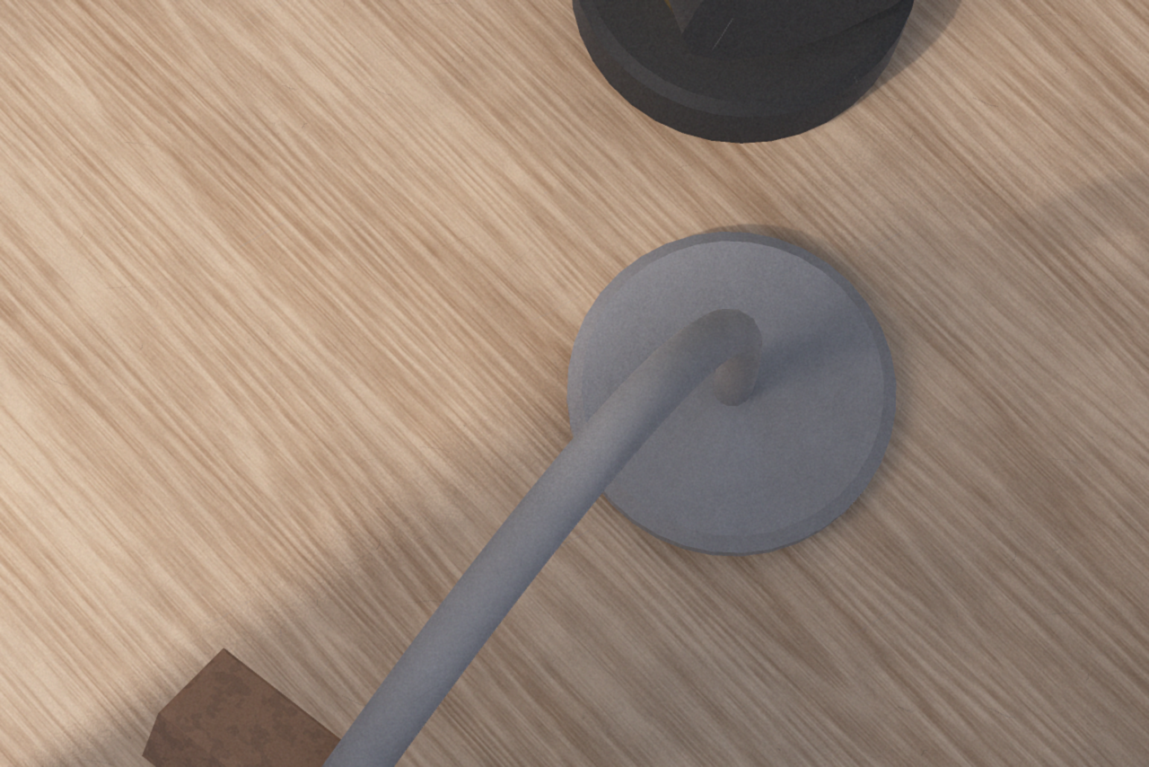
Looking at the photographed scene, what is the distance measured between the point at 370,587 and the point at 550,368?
0.099m

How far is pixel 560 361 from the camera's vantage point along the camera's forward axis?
0.769 m

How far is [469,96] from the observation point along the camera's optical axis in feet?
2.597

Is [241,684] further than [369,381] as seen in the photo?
No

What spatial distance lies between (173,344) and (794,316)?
0.716 ft

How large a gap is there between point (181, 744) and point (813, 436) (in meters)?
0.295

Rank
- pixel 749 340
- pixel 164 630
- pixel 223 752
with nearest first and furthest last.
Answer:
pixel 223 752 → pixel 749 340 → pixel 164 630

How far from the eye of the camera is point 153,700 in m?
0.741

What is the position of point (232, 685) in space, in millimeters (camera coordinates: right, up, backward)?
(-82, -72, -524)

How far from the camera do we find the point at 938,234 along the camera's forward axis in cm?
78.1

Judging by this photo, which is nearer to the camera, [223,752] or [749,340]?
[223,752]

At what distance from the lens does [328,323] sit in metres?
0.772

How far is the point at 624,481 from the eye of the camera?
2.431 ft

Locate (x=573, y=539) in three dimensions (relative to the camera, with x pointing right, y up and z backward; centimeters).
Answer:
(0.0, -5.4, -75.5)

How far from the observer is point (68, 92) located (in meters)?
0.791

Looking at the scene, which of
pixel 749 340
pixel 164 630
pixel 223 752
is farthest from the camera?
pixel 164 630

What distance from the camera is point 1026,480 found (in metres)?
0.760

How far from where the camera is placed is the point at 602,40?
2.503 ft

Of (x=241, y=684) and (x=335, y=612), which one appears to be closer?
(x=241, y=684)

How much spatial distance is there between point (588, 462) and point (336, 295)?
0.274m

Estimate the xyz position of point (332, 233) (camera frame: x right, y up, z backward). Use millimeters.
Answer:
(-86, 53, -779)

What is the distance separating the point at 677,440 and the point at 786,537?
0.163ft

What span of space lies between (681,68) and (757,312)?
8.8cm
